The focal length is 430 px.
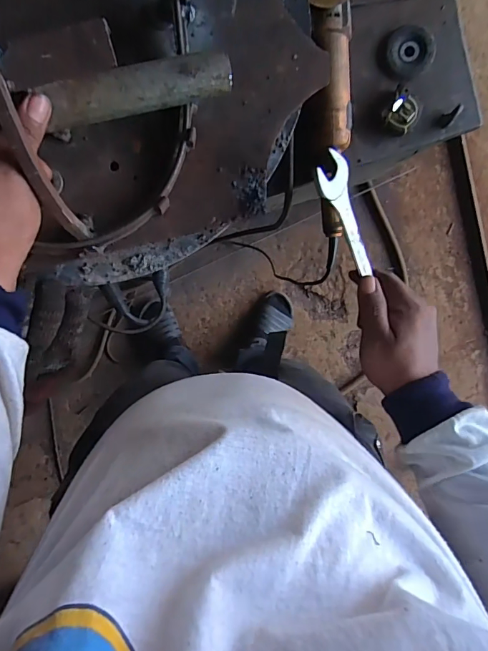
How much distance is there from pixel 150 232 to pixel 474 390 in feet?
4.024

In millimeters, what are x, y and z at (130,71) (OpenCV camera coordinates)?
(-82, -184, 309)

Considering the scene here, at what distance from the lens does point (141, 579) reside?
18.0 centimetres

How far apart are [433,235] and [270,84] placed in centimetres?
101.2

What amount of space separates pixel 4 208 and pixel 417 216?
3.849 feet

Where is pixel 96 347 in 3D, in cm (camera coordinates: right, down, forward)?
(-41.4, 6.2, 119.8)

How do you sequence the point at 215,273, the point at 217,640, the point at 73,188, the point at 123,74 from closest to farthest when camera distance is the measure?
the point at 217,640 → the point at 123,74 → the point at 73,188 → the point at 215,273

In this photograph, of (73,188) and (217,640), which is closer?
(217,640)

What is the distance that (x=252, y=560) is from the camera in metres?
0.192

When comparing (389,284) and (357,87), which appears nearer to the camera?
(389,284)

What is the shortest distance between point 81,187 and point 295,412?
265mm

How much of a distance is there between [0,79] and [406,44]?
640 mm

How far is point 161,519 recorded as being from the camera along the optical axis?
20.5 centimetres

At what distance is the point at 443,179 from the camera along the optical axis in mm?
1205

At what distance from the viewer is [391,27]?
66.5 centimetres

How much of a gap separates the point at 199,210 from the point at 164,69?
0.110 meters

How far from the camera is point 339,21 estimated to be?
596 millimetres

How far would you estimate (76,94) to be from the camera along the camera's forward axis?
308mm

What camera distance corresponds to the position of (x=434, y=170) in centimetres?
120.1

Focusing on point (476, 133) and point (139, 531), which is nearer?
point (139, 531)

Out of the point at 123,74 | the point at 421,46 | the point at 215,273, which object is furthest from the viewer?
the point at 215,273

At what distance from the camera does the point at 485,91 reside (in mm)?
1215

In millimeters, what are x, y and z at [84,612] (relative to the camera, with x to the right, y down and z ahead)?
(-57, 103, 152)
